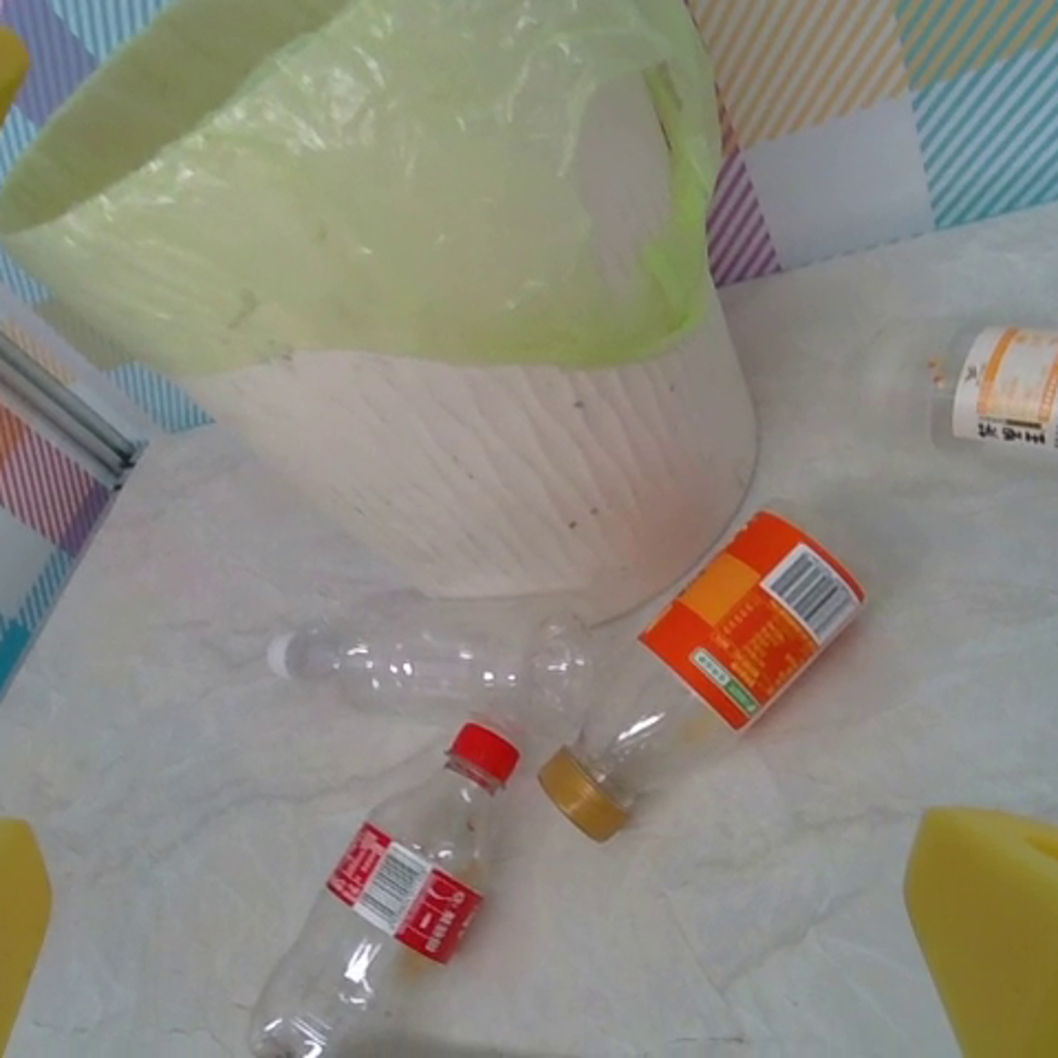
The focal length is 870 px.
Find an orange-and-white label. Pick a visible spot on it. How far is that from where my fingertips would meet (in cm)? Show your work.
Where the fingertips would meet: at (473, 858), depth: about 9.3 cm
Orange-and-white label: at (770, 600), depth: about 33.7 cm
Forward = object depth - fingertip depth = 33.7 - 9.3 = 24.4 cm
Right of the fingertips: about 12.0 cm
Down from the fingertips: about -0.8 cm
Total distance = sqrt(forward^2 + right^2 + down^2) = sqrt(24.4^2 + 12.0^2 + (-0.8)^2) = 27.2 cm
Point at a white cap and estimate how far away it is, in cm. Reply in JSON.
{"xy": [276, 655], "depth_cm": 51.2}
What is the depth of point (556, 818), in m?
0.394
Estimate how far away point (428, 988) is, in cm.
37.7
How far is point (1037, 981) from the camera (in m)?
0.073
